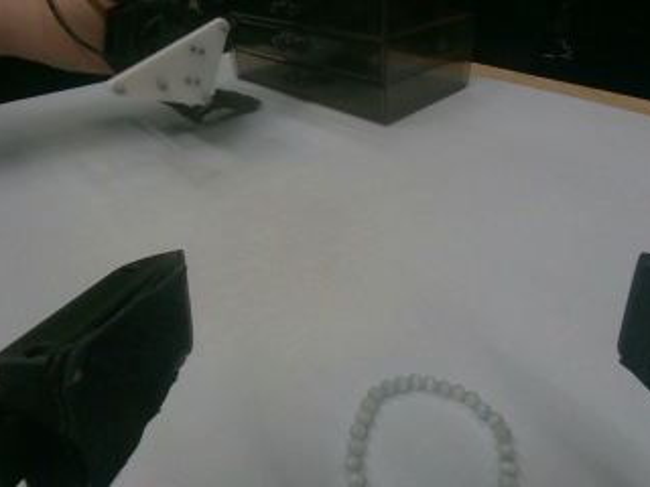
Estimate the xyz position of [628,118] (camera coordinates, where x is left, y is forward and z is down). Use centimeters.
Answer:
(-25.9, 35.6, -10.7)

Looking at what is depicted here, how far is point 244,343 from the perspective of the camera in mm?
204

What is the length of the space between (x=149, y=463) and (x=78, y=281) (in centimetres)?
12.8

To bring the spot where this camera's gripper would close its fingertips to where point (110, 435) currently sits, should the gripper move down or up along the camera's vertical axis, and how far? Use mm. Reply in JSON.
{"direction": "down", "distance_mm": 20}

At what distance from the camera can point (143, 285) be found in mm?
77

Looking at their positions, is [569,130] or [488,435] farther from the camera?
[569,130]

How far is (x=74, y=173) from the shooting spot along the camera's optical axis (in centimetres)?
35.8

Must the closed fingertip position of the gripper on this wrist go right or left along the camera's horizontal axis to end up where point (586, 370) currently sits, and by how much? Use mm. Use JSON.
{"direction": "right", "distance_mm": 90}

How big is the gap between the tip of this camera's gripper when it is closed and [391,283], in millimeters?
117

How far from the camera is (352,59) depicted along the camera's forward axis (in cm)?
37.7

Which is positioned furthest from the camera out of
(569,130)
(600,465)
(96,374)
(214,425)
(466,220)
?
(569,130)

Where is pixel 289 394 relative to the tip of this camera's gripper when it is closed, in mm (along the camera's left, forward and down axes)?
(32, 69, 53)

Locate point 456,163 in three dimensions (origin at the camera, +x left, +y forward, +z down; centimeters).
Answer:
(-9.7, 32.0, -5.9)

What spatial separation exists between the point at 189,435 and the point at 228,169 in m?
0.214

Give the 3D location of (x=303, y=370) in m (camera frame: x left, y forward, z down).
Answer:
(0.009, 0.189, 0.054)

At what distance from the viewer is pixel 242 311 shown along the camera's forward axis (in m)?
0.220

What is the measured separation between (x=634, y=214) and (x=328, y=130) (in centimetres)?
23.9

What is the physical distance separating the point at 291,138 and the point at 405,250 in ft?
0.575

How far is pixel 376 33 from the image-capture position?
1.133 ft

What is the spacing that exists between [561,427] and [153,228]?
24.7cm

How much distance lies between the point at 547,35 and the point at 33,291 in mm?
1830

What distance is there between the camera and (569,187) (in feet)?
0.920

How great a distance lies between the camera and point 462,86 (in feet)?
1.445

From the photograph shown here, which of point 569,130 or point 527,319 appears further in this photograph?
point 569,130

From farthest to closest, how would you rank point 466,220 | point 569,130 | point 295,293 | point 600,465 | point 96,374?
point 569,130, point 466,220, point 295,293, point 600,465, point 96,374

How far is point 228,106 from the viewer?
17.18 inches
